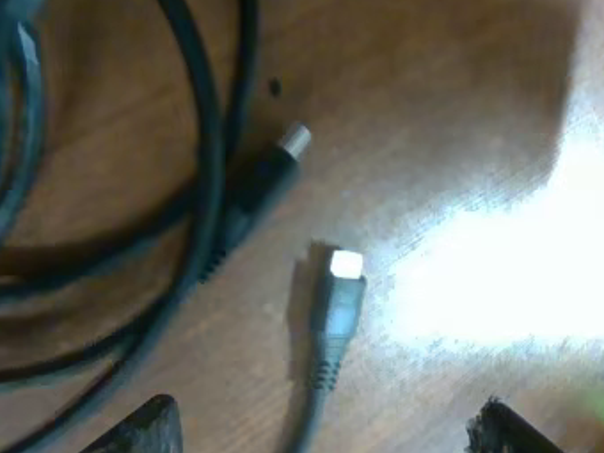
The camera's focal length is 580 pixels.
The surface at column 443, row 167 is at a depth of 20.0 centimetres.
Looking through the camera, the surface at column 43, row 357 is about 16.3 centimetres away.
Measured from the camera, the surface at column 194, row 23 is 16.6 centimetres away.
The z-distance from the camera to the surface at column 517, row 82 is 20.7 centimetres.
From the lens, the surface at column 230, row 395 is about 18.3 centimetres away.
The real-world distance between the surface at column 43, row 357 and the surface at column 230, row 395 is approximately 5.5 centimetres.
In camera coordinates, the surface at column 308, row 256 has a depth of 18.7 centimetres.
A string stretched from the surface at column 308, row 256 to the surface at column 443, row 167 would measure 5.8 centimetres.
